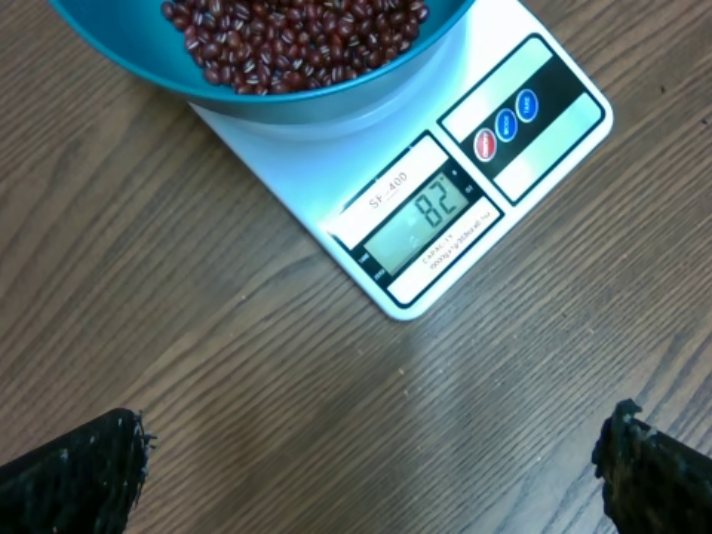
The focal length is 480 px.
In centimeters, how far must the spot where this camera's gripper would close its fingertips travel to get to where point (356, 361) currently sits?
14.5

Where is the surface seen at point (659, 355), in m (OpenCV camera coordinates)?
(0.153, 0.044, 0.234)

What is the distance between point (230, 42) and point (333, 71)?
46mm

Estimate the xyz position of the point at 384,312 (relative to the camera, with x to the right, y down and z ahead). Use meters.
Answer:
(0.015, 0.023, 0.241)

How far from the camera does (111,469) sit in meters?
0.088

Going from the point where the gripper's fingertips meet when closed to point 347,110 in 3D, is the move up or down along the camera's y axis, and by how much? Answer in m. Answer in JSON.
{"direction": "up", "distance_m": 0.095}

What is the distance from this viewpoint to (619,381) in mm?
233

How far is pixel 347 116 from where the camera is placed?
0.209 metres

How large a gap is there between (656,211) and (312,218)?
0.578 ft

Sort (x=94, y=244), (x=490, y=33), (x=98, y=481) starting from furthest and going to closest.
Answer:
(x=94, y=244) → (x=490, y=33) → (x=98, y=481)

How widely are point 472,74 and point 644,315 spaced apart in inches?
5.81

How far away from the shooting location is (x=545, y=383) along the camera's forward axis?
23.5 centimetres

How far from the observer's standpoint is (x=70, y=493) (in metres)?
0.078

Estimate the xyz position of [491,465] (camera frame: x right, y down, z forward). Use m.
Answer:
(0.067, 0.097, 0.232)

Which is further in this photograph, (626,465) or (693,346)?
(693,346)

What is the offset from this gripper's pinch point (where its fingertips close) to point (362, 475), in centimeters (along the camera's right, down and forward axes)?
(0.0, 6.8, 13.9)

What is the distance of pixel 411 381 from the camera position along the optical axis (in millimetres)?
237

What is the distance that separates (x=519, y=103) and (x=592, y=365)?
134 millimetres

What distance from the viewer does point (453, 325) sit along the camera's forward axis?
0.784 ft

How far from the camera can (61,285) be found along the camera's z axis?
0.817ft

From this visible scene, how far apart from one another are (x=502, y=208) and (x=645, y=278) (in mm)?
85

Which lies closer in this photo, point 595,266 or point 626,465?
point 626,465

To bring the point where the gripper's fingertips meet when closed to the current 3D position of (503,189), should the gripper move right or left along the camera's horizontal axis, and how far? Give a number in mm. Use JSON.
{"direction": "right", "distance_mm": 67}

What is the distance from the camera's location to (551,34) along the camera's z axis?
251mm

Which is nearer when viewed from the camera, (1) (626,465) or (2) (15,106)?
(1) (626,465)

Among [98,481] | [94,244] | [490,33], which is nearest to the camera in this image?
[98,481]

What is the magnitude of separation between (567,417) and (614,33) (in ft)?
0.668
